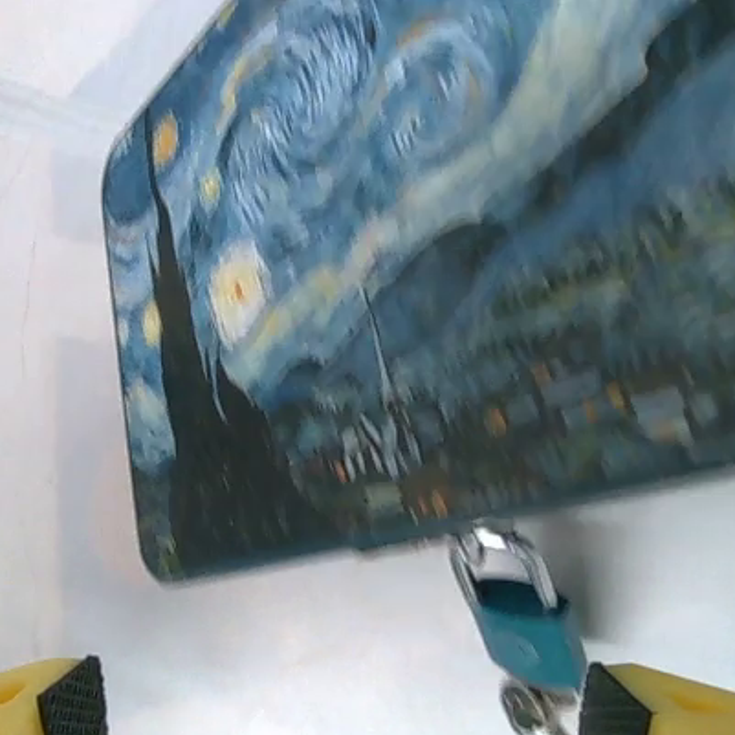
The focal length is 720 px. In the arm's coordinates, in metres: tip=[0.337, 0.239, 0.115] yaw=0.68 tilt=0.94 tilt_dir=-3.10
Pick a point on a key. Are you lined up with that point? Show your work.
Key: at (532, 706)
Spot straight below the gripper: (673, 600)
Gap right in the image ≈ -0.036 m
Gap up in the image ≈ -0.033 m
Image right, in the arm's axes = (cos(yaw), sin(yaw)) = (cos(0.68), sin(0.68)) = (0.778, 0.629)
Image up, in the arm's axes = (-sin(yaw), cos(yaw)) = (-0.629, 0.778)
Move = gap right × image right + gap up × image up = -0.036 × (0.778, 0.629) + (-0.033) × (-0.629, 0.778) = (-0.007, -0.048) m
Goal = tip + move = (0.337, 0.239) + (-0.007, -0.048) = (0.330, 0.191) m
Distance to move = √((-0.007)² + (-0.048)²) = 0.049 m
Lined up (within 0.02 m)? 0.049 ≥ 0.02, so no
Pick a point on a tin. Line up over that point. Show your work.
Tin: at (486, 274)
Spot straight below the gripper: (673, 600)
Gap right in the image ≈ 0.003 m
Gap up in the image ≈ 0.059 m
Image right, in the arm's axes = (cos(yaw), sin(yaw)) = (cos(0.68), sin(0.68)) = (0.778, 0.629)
Image up, in the arm's axes = (-sin(yaw), cos(yaw)) = (-0.629, 0.778)
Move = gap right × image right + gap up × image up = 0.003 × (0.778, 0.629) + 0.059 × (-0.629, 0.778) = (-0.035, 0.048) m
Goal = tip + move = (0.337, 0.239) + (-0.035, 0.048) = (0.302, 0.287) m
Distance to move = √((-0.035)² + 0.048²) = 0.059 m
Lined up to begin with (within 0.02 m)? 0.059 ≥ 0.02, so no
